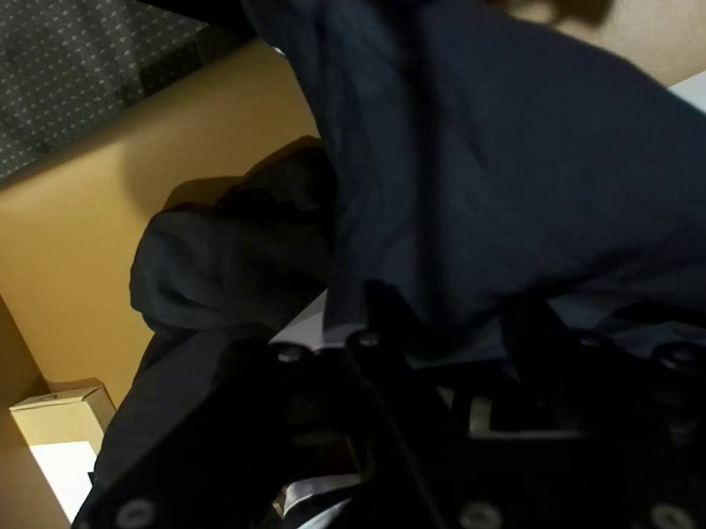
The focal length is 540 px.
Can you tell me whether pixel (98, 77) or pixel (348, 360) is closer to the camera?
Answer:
pixel (348, 360)
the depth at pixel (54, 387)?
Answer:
roughly 656 millimeters
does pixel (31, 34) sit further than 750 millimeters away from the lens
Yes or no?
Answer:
yes
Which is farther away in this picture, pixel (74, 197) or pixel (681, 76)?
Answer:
pixel (74, 197)
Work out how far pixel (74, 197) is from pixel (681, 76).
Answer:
roughly 547 millimeters
